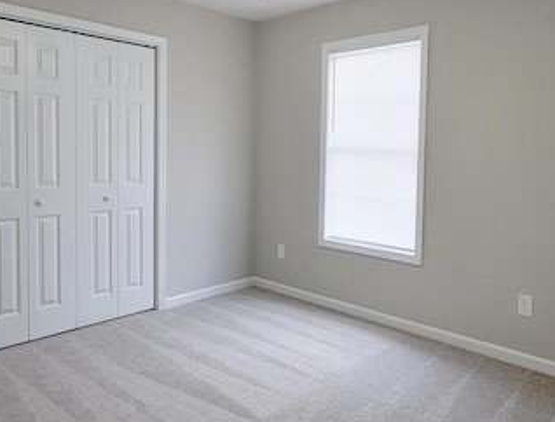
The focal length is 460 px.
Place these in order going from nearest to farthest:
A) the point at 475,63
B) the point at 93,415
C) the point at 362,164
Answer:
the point at 93,415, the point at 475,63, the point at 362,164

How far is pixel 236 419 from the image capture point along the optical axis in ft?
8.16

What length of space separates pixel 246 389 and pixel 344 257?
156cm

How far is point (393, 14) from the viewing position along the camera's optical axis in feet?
11.2

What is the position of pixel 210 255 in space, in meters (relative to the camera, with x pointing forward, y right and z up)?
(4.47, -0.60, -0.39)

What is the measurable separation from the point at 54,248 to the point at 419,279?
2680 millimetres

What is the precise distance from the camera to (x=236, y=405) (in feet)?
8.59

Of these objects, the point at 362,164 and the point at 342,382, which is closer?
the point at 342,382

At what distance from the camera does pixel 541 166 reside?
2.79m

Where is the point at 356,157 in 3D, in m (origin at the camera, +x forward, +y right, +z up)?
(3.87, 0.69, 0.47)

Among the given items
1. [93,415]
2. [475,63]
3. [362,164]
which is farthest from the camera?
[362,164]

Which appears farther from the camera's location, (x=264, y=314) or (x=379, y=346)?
(x=264, y=314)

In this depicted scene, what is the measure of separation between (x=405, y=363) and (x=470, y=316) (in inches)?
23.2

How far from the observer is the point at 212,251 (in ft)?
14.7

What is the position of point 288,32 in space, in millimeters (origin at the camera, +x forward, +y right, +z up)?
(4207, 121, 1692)

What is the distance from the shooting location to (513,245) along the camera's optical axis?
296cm

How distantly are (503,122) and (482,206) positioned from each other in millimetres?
581

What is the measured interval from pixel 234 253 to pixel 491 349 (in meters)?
2.46

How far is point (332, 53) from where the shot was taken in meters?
3.88

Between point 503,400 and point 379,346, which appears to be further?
point 379,346

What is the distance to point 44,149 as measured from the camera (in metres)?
3.37

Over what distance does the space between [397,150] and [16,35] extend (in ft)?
9.23

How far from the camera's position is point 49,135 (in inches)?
133
